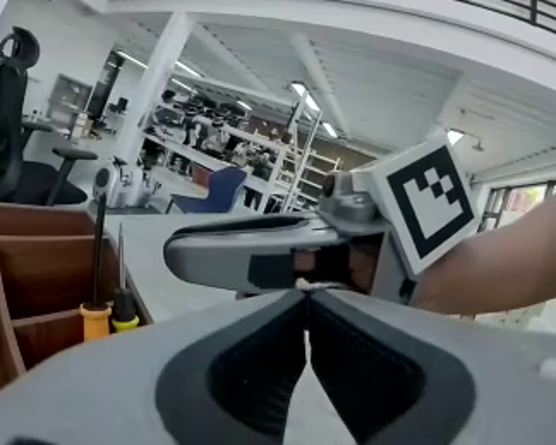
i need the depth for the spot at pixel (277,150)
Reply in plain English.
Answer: 2.41 meters from the camera.
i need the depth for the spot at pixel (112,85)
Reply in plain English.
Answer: 4.72 meters from the camera.
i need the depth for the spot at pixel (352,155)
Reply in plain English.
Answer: 5.23 meters from the camera.
